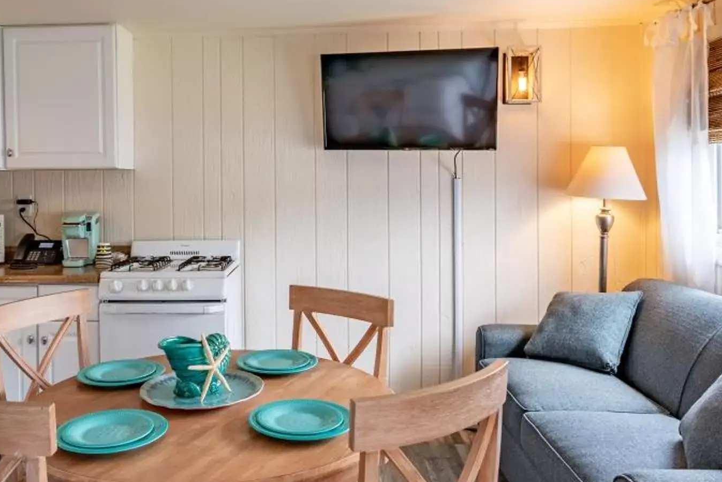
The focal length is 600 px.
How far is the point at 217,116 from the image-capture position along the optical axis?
11.3 feet

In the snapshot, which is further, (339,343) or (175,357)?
(339,343)

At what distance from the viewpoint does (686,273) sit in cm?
321

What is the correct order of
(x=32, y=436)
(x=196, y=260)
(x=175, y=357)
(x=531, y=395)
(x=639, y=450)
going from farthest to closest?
1. (x=196, y=260)
2. (x=531, y=395)
3. (x=639, y=450)
4. (x=175, y=357)
5. (x=32, y=436)

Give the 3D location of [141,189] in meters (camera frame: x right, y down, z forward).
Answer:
(-1.35, -0.33, 3.46)

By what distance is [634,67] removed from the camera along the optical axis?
3596 mm

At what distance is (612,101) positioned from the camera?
361cm

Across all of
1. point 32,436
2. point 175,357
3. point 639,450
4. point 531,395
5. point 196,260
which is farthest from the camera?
point 196,260

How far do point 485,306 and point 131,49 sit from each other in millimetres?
2579

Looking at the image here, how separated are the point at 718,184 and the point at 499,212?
105 centimetres

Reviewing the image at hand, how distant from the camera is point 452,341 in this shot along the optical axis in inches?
145

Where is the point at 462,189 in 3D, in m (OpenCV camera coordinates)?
(0.54, -0.33, 3.59)

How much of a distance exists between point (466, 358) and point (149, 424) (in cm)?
254

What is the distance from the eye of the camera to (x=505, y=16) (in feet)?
10.9

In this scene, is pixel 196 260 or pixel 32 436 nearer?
pixel 32 436

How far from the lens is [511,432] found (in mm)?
2771

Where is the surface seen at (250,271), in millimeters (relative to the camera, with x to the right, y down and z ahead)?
(-700, 166, 3566)

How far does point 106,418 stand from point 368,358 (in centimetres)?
228

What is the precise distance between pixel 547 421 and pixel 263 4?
87.8 inches

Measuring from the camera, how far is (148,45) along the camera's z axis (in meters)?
3.35

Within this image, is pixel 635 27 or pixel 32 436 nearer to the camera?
pixel 32 436

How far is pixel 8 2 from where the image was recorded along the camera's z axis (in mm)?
2603

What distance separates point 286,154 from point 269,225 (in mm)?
433
